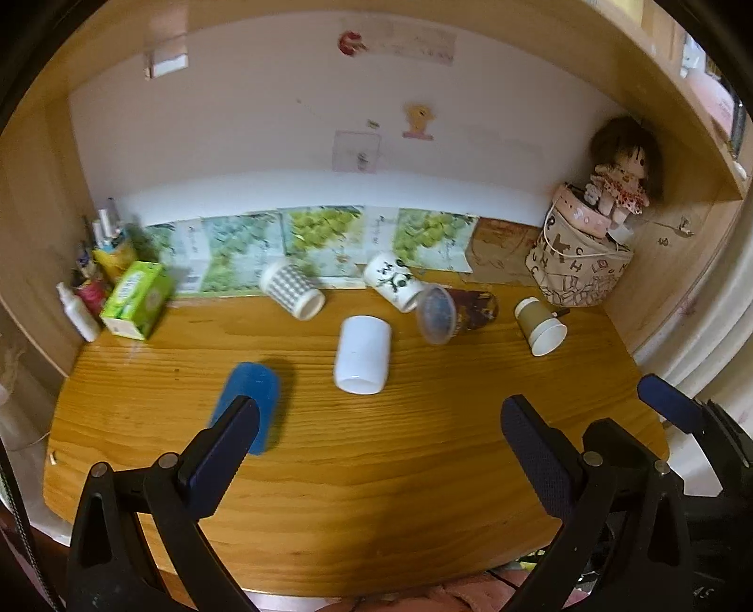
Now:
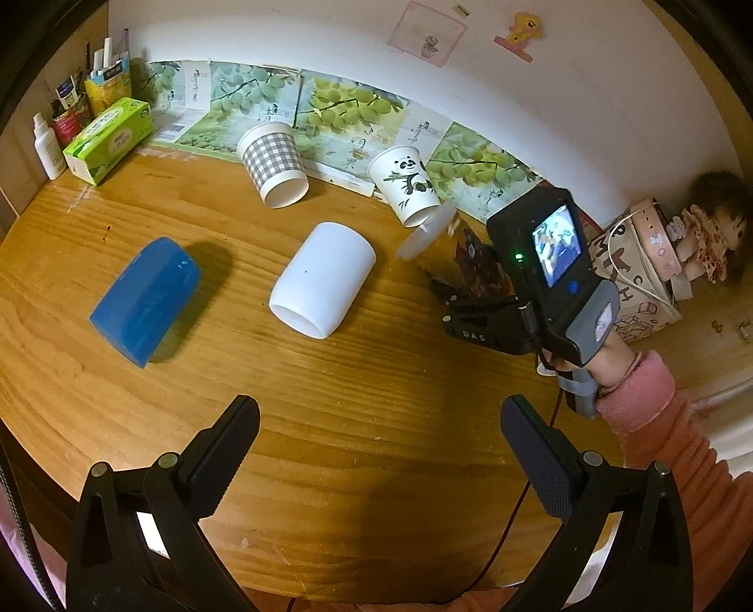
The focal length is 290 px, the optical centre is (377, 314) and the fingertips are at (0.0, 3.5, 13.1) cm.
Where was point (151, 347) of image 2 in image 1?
[262, 441]
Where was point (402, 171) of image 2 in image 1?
[385, 276]
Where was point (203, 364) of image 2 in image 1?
[303, 439]
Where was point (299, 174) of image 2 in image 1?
[316, 292]
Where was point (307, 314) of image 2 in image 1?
[367, 378]
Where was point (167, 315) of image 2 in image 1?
[267, 413]
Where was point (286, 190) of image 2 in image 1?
[311, 305]
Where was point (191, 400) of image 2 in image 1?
[304, 466]
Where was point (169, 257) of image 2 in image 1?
[254, 374]
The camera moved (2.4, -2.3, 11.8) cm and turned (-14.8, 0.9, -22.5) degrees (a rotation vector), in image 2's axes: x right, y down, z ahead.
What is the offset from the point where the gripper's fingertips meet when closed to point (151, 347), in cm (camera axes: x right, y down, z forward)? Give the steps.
Same point in image 1: (262, 441)
Lens distortion: too large to triangulate
Estimated depth ≈ 18.0 cm
Right of the camera ≈ -18.2 cm
Down from the camera ≈ 2.7 cm
Offset = (right, down, depth) - fingertips = (-18.2, 2.7, 18.0) - (0.0, 3.5, 13.1) = (-18.2, -0.8, 4.9) cm
Between the fingers? no
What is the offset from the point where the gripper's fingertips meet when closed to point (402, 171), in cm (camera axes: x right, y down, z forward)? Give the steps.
Same point in image 1: (385, 276)
Lens distortion: too large to triangulate
Estimated depth ≈ 29.4 cm
Right of the camera ≈ 2.8 cm
Down from the camera ≈ -16.0 cm
Offset = (right, down, depth) - fingertips = (2.8, -16.0, 29.4) - (0.0, 3.5, 13.1) = (2.8, -19.5, 16.3) cm
Between the fingers? no
